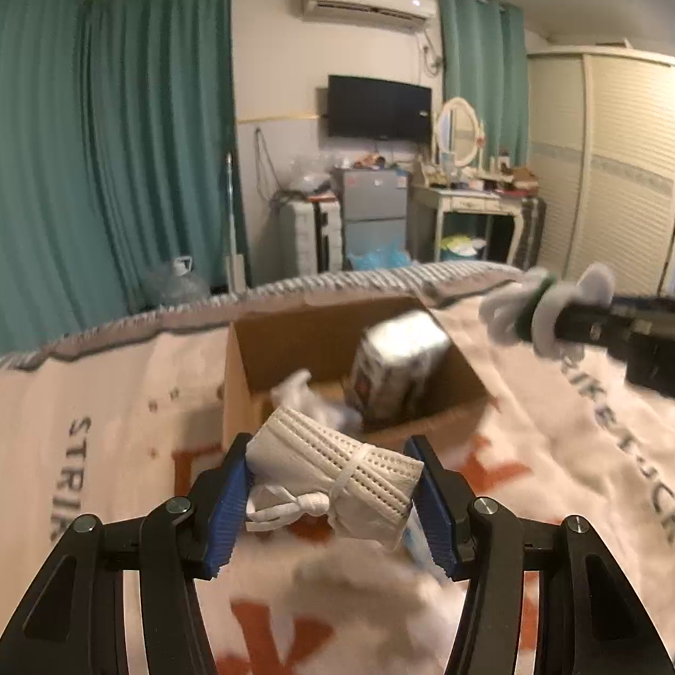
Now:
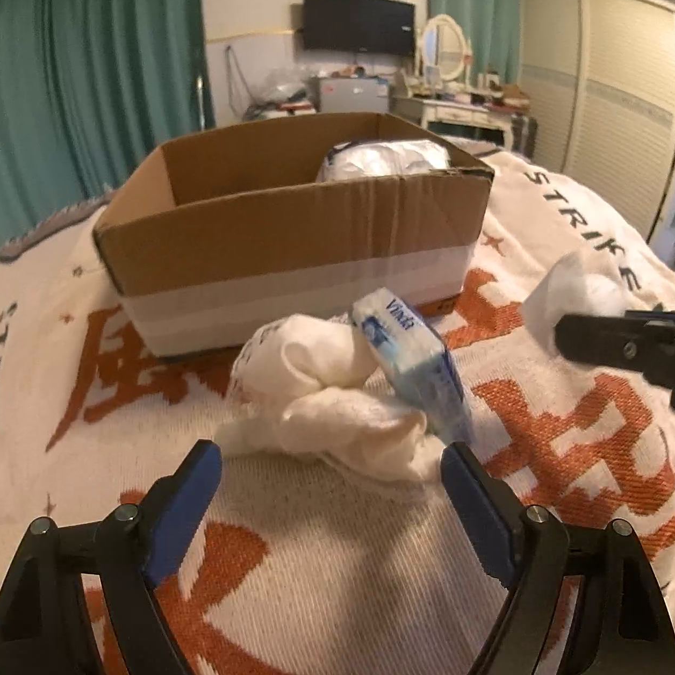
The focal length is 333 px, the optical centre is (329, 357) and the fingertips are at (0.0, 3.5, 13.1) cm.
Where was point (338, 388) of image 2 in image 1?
[382, 553]
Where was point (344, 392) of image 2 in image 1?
[385, 557]
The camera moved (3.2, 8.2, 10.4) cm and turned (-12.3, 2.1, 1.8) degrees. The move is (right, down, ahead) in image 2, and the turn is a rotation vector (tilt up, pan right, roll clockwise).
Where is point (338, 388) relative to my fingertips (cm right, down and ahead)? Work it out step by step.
In image 1: (382, 553)
Lens distortion: too large to triangulate
Depth ≈ 11.6 cm
Right of the camera = (x - centre x) · depth / focal length = (338 - 329) · 11.6 / 333 = 0.3 cm
Down from the camera = (y - centre y) · depth / focal length = (388 - 357) · 11.6 / 333 = 1.1 cm
From the fingertips = (right, down, depth) - fingertips = (0.3, 1.1, 11.6) - (0.0, 3.5, 13.1) = (0.3, -2.4, -1.5) cm
Between the fingers? no
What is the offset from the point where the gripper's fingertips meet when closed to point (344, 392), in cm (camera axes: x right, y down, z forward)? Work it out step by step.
In image 1: (385, 557)
Lens distortion: too large to triangulate
Depth ≈ 11.3 cm
Right of the camera = (x - centre x) · depth / focal length = (344 - 329) · 11.3 / 333 = 0.5 cm
Down from the camera = (y - centre y) · depth / focal length = (392 - 357) · 11.3 / 333 = 1.2 cm
From the fingertips = (right, down, depth) - fingertips = (0.5, 1.2, 11.3) - (0.0, 3.5, 13.1) = (0.5, -2.3, -1.8) cm
Between the fingers? no
